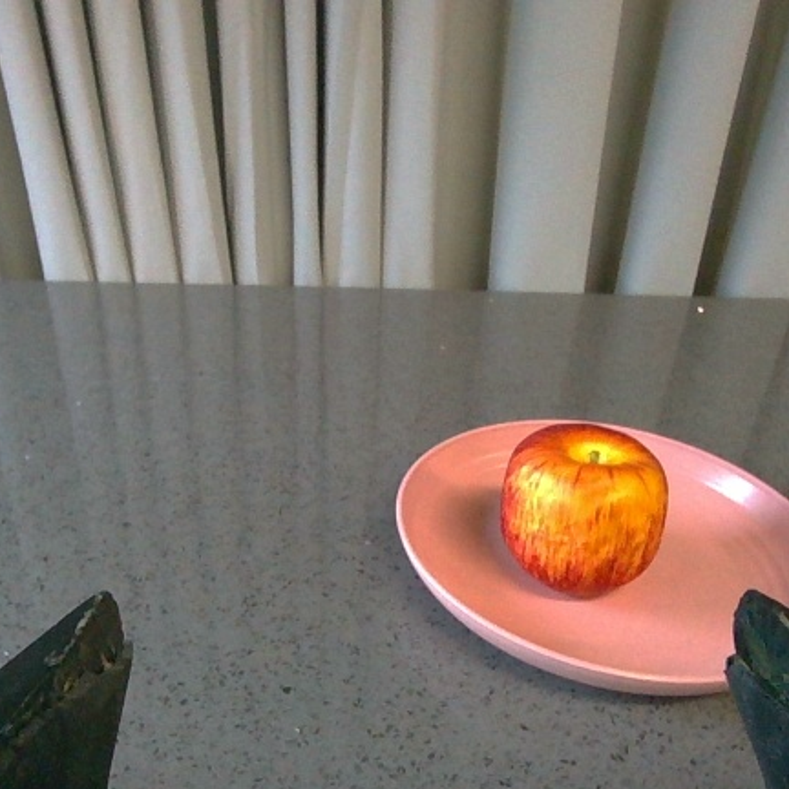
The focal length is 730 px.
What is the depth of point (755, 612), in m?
0.093
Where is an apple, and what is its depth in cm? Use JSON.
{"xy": [585, 506], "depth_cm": 29.0}
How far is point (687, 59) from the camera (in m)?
0.619
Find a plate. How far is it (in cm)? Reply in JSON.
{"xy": [735, 548], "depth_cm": 35.4}
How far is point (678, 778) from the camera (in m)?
0.252
